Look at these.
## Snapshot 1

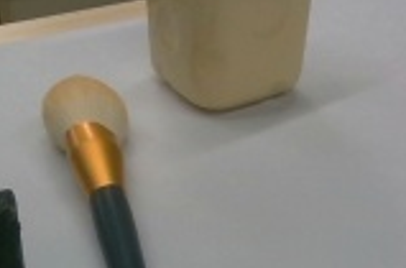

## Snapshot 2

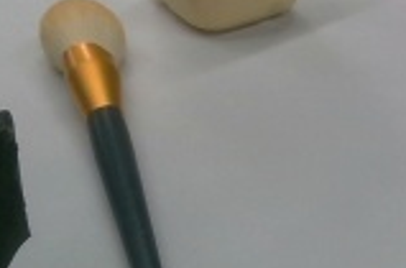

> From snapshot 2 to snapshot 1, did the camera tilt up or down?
Up
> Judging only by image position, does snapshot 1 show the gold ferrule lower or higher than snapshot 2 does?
Lower
